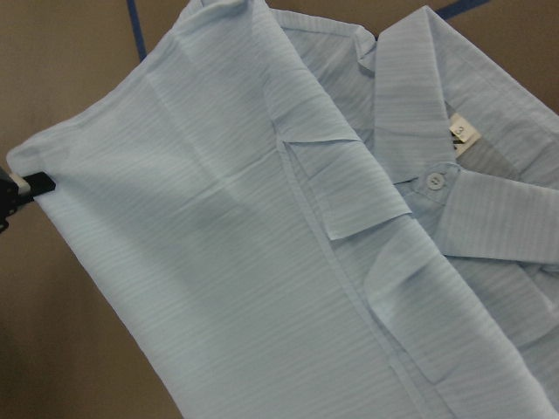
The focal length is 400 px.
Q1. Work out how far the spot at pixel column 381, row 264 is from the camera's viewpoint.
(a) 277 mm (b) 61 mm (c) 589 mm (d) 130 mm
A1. a

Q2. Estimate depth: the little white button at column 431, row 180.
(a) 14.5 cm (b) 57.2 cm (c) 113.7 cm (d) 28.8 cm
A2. d

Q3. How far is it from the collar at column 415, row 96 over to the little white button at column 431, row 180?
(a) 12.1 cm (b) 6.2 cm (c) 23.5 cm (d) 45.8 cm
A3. b

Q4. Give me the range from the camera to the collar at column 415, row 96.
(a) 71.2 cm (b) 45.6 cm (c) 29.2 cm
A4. c

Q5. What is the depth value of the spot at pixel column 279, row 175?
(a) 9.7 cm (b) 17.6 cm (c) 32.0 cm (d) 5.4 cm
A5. c

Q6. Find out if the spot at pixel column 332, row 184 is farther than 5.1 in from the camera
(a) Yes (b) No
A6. a

